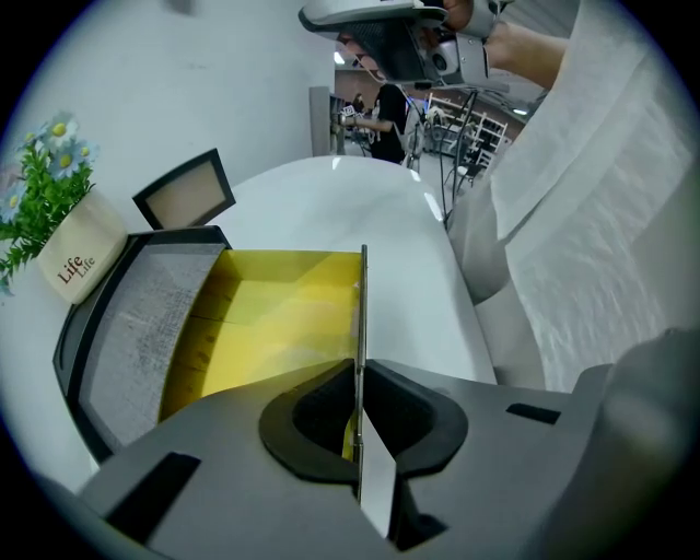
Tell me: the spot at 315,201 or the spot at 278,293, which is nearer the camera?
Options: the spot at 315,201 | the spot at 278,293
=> the spot at 278,293
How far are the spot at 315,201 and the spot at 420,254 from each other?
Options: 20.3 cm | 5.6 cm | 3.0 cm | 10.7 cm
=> 20.3 cm
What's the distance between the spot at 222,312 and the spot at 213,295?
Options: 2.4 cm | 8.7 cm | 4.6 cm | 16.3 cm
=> 2.4 cm
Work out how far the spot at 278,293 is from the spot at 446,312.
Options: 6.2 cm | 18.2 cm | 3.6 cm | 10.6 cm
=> 18.2 cm
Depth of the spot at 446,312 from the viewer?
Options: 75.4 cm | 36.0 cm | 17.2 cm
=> 17.2 cm
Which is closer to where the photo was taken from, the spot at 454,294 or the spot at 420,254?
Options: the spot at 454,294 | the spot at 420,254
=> the spot at 454,294
